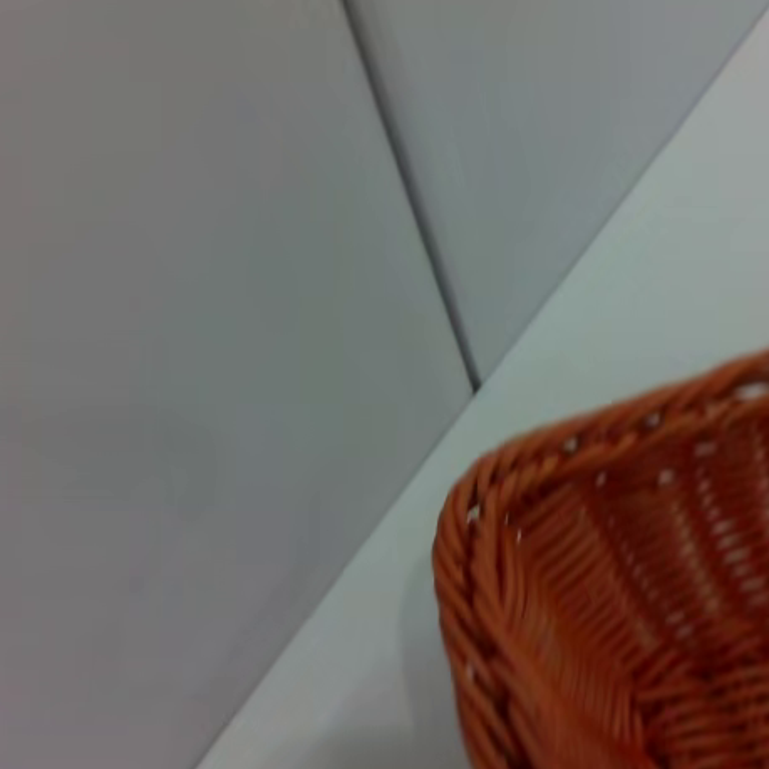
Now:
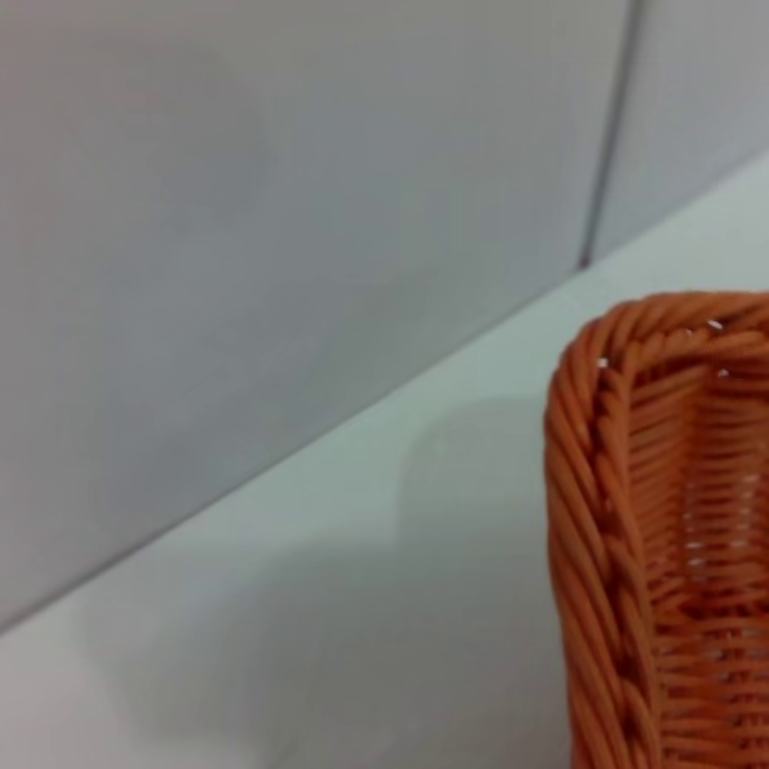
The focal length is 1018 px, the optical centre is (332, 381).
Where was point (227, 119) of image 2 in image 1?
[65, 431]
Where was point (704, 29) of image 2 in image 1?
[486, 171]
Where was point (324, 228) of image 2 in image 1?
[207, 472]
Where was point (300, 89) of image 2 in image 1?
[124, 378]
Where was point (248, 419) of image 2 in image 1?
[218, 659]
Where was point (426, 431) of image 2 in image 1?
[394, 602]
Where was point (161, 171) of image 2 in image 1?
[22, 497]
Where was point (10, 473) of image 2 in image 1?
out of view
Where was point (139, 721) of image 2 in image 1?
out of view
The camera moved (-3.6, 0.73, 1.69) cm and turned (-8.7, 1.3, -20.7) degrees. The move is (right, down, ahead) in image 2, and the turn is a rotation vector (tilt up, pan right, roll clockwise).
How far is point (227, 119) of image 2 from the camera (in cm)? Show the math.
Match in image 1: (65, 431)
Lens distortion: small
Without the rotation = (65, 431) rotated by (8.7, -1.3, 20.7) degrees = (65, 175)
Disparity in x = 65 - 227 = -162 px
Pixels from centre = 65 - 332 = -267 px
Depth = (focal length * move right - pixels from centre * move ahead) / disparity = (1018 * (-3.6) - (-267) * 1.69) / (-162) = (-3664.8 - (-451.23)) / (-162) = -3213.57 / (-162) = 19.8 cm
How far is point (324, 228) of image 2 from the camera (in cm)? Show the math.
Match in image 1: (207, 472)
Lens distortion: small
Without the rotation = (207, 472) rotated by (8.7, -1.3, 20.7) degrees = (187, 266)
Disparity in x = 187 - 324 = -137 px
Pixels from centre = 187 - 332 = -145 px
Depth = (focal length * move right - pixels from centre * move ahead) / disparity = (1018 * (-3.6) - (-145) * 1.69) / (-137) = (-3664.8 - (-245.05)) / (-137) = -3419.75 / (-137) = 25.0 cm
